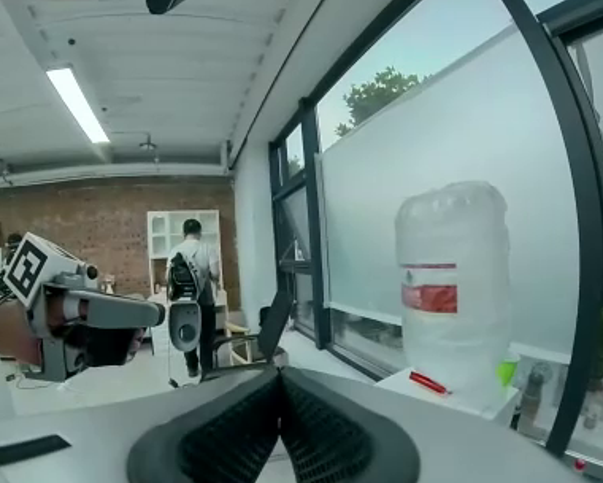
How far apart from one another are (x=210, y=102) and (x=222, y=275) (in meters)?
2.368

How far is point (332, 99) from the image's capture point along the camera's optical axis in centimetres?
182.8

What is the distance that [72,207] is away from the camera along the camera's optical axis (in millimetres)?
2619

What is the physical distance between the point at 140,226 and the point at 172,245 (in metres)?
0.614

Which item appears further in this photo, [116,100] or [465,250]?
[116,100]

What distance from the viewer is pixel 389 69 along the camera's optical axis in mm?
1249

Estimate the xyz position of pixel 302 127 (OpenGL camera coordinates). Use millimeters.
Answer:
(17, 1033, -2075)

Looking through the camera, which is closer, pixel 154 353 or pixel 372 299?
pixel 372 299

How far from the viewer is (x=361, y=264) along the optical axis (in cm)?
162.6

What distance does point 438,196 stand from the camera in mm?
471

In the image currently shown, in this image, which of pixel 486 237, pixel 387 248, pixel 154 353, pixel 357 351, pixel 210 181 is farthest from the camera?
pixel 210 181

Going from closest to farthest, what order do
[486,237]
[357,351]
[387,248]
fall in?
1. [486,237]
2. [387,248]
3. [357,351]

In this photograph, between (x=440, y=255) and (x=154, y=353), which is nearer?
(x=440, y=255)

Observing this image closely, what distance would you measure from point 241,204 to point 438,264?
3.065m

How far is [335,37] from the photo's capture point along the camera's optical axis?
1375 mm

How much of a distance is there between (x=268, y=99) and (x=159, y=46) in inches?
41.93

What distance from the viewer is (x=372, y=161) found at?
57.82 inches

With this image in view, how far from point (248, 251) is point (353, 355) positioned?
6.075 feet

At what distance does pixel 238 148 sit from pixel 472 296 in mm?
3312

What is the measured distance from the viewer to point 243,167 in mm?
3135

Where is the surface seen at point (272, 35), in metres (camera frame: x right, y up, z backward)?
(-0.204, 1.656, -1.589)

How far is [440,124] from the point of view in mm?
1007

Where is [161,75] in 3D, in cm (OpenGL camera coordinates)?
(-126.8, 156.4, -176.4)
